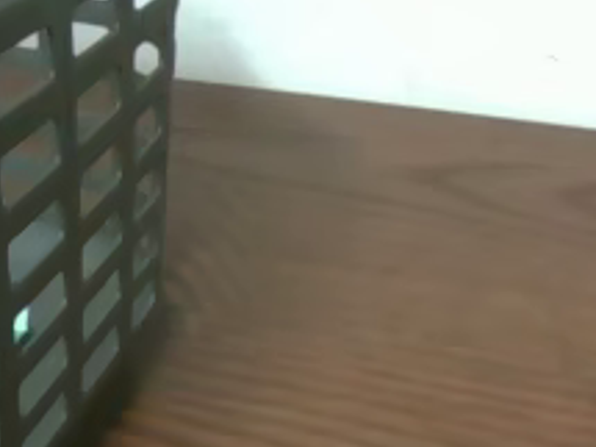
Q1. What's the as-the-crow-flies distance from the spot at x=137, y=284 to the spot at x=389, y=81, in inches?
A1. 12.7 inches

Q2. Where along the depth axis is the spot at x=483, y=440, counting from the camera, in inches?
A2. 13.5 inches

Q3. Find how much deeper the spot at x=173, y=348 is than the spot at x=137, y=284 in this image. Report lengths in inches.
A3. 2.4 inches

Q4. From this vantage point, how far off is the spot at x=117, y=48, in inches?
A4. 10.2 inches

